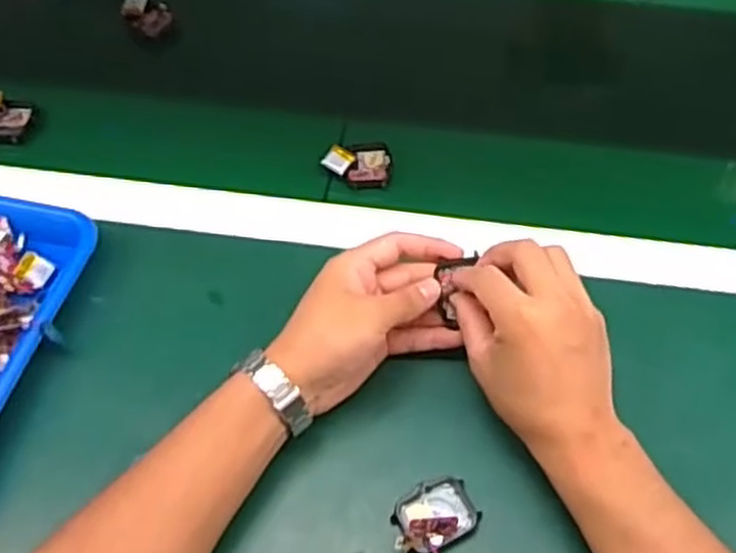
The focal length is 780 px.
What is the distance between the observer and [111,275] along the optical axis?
56.2 cm

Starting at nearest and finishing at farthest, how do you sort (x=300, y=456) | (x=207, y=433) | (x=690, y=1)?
1. (x=207, y=433)
2. (x=300, y=456)
3. (x=690, y=1)

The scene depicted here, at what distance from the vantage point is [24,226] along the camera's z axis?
1.909 feet

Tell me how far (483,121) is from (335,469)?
1008mm

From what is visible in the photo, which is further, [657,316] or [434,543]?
[657,316]

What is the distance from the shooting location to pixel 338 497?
1.556ft

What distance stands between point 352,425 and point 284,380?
0.217ft

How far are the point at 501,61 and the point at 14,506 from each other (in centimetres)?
106.7

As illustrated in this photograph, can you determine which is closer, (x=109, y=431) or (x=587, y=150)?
(x=109, y=431)

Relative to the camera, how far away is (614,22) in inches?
46.98

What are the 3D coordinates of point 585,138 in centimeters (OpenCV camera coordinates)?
(37.1, -23.6, 129.5)

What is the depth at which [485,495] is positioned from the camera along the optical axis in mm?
465

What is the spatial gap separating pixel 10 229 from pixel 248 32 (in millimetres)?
892

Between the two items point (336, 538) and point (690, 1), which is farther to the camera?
point (690, 1)

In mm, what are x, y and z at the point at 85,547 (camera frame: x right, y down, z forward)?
(-142, 137, 411)

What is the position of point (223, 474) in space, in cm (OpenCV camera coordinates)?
(-7.9, 11.0, 44.0)

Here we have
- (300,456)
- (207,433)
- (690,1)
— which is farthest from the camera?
(690,1)

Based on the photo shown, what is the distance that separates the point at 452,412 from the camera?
49.8 centimetres

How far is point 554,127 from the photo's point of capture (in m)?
1.32

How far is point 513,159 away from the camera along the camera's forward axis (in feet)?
4.53

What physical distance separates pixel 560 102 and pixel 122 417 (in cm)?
98.9

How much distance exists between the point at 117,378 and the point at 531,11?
0.98 metres

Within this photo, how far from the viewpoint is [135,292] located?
562 millimetres
